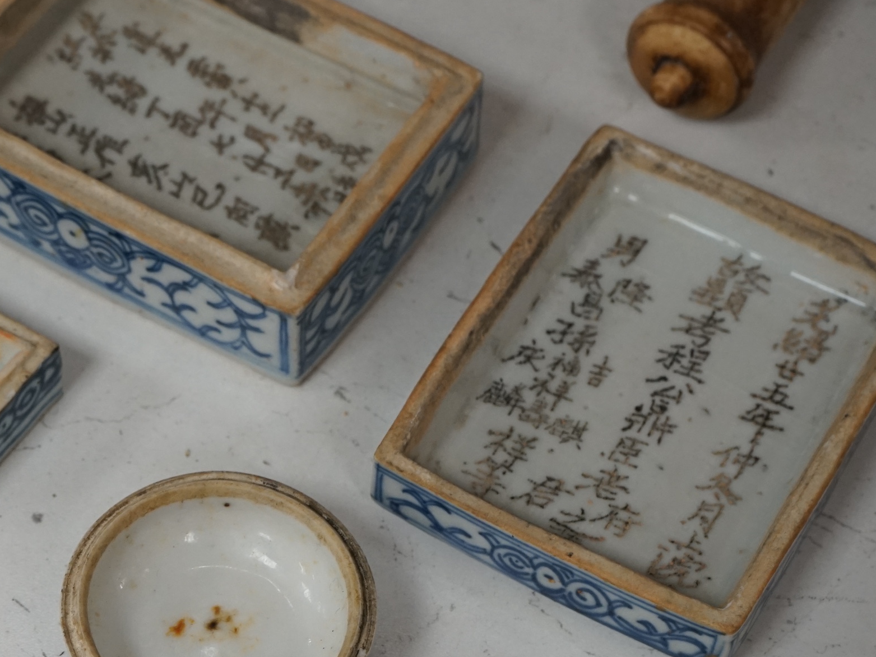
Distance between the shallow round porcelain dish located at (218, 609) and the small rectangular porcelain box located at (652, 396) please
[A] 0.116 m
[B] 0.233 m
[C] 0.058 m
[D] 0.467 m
A
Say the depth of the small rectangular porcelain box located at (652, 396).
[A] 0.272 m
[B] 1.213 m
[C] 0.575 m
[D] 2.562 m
C
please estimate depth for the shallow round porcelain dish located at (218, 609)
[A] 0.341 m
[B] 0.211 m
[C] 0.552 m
C
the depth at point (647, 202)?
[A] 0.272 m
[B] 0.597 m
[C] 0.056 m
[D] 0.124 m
B
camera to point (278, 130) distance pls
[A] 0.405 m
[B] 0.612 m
B
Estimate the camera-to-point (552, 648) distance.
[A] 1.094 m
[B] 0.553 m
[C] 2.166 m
B
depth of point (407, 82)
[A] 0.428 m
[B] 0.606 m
B
